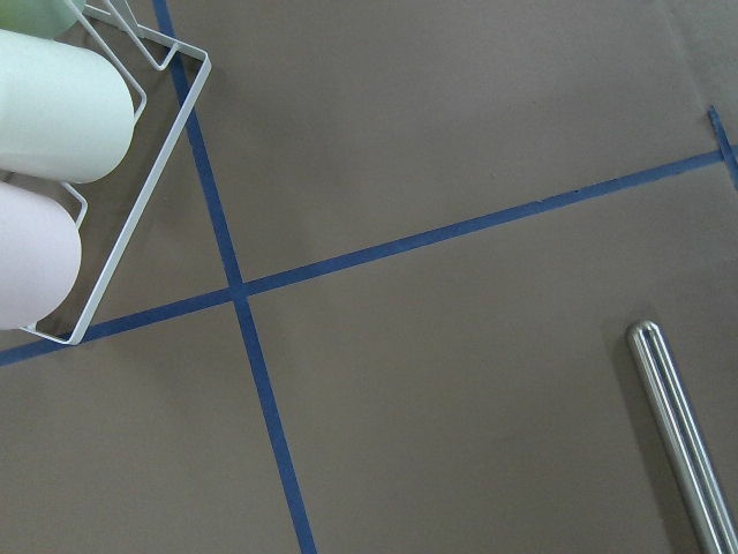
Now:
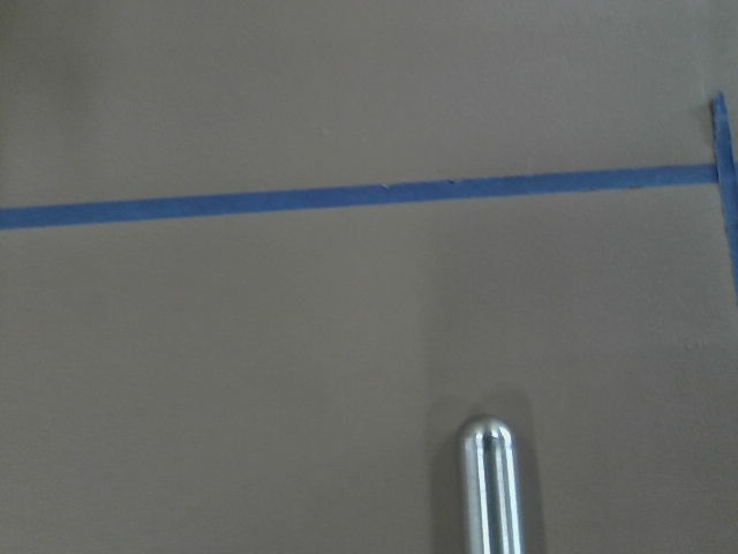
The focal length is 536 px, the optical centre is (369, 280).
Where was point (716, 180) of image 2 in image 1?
[723, 159]
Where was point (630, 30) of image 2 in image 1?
[654, 84]
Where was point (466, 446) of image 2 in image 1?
[634, 338]
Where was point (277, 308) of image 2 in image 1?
[506, 284]
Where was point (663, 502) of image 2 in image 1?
out of view
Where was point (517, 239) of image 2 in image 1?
[626, 216]
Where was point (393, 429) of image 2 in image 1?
[589, 338]
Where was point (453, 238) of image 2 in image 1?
[592, 223]
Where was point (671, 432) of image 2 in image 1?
out of view
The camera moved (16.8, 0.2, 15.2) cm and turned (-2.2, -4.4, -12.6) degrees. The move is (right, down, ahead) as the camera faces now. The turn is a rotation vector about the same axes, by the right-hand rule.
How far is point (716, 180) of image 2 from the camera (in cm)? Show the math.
In image 1: (723, 159)
Lens distortion: small
Without the rotation = (723, 159) rotated by (2.2, 4.4, 12.6) degrees = (810, 220)
Disparity in x = 810 − 716 = 94 px
Pixels from centre = 810 − 369 = 441 px
Depth = (focal length × move right − pixels from centre × move ahead) ÷ disparity = (536 × 16.8 − 441 × 15.2) ÷ 94 = (9004.8 − 6703.2) ÷ 94 = 2301.6 ÷ 94 = 24.5 cm
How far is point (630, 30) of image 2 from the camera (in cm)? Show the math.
In image 1: (654, 84)
Lens distortion: small
Without the rotation = (654, 84) rotated by (2.2, 4.4, 12.6) degrees = (754, 126)
Disparity in x = 754 − 630 = 124 px
Pixels from centre = 754 − 369 = 385 px
Depth = (focal length × move right − pixels from centre × move ahead) ÷ disparity = (536 × 16.8 − 385 × 15.2) ÷ 124 = (9004.8 − 5852) ÷ 124 = 3152.8 ÷ 124 = 25.4 cm
